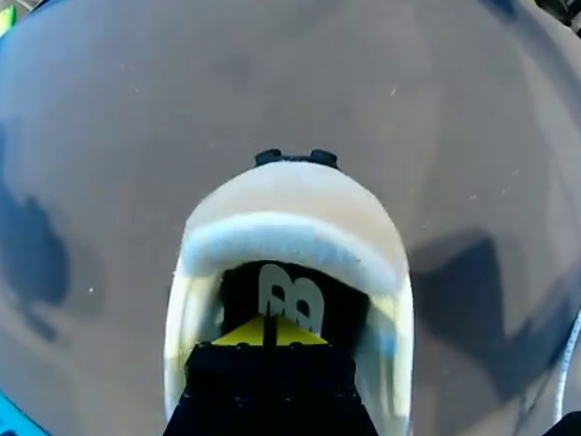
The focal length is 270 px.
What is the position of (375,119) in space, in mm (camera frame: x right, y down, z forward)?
(57, -64, 167)

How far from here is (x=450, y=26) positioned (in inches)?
6.68

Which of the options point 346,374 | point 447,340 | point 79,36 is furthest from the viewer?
point 79,36

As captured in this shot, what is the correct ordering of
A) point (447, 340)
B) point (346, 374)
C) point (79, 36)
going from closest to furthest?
point (346, 374) → point (447, 340) → point (79, 36)

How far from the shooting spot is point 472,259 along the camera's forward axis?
15.8 cm

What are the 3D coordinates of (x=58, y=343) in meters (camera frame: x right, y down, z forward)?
(-0.211, 0.120, 0.165)

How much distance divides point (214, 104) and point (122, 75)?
0.10 metres

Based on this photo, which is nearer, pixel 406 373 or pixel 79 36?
pixel 406 373

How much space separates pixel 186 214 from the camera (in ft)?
0.55

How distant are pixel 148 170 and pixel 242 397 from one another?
162 millimetres

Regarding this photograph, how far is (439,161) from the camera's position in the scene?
16.4cm

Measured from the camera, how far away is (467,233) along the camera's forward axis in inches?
6.29

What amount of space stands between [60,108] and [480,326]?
410 mm

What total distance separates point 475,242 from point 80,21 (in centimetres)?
45.4

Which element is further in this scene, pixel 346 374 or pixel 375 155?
pixel 375 155

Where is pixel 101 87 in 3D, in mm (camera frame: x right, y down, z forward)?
(-164, -115, 178)

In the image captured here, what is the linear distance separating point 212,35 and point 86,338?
0.27 m

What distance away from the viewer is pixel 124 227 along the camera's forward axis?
6.64 inches

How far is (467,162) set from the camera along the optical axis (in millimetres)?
163

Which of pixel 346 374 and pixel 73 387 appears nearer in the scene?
pixel 346 374

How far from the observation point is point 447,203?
16.2 cm

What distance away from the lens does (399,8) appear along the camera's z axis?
172 mm
